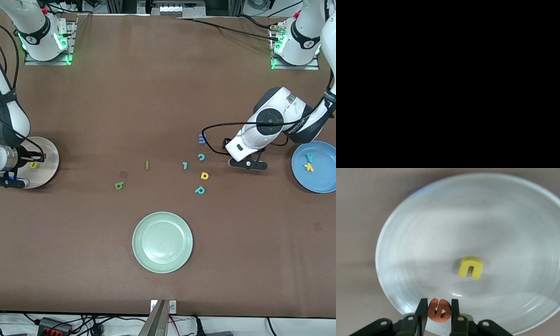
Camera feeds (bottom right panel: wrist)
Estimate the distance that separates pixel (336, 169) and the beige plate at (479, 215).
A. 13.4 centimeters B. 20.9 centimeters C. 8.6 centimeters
A.
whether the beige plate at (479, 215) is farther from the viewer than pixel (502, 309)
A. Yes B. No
B.
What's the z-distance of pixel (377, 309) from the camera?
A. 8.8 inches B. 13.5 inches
A.
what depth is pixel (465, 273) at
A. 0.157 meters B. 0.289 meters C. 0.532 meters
A.
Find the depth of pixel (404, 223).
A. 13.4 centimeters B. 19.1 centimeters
A.
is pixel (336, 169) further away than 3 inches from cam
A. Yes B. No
A.
